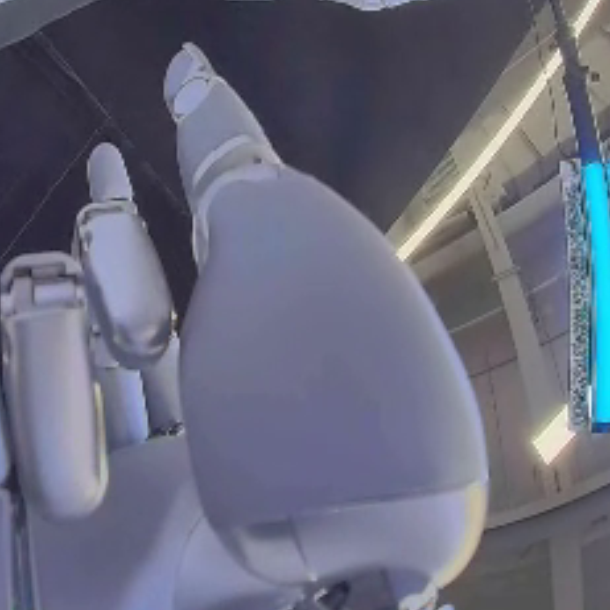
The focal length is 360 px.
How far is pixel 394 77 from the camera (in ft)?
3.635

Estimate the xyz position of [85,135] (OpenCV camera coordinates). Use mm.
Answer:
(-519, -319, 696)

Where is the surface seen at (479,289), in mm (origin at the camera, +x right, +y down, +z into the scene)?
(1510, -61, 2981)

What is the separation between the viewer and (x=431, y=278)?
3154 millimetres

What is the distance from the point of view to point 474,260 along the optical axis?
303.2cm

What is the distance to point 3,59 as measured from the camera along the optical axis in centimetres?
49.4

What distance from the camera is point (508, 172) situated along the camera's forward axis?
3.074 meters

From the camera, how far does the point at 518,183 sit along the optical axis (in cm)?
306.3

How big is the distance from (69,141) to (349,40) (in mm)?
853

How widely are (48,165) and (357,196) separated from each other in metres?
1.002

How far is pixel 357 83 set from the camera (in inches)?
42.00

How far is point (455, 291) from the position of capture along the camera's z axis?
3.088m

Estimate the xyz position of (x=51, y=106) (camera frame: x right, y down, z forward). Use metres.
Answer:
(-0.576, -0.358, 0.617)

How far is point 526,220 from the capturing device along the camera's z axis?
2.967 metres
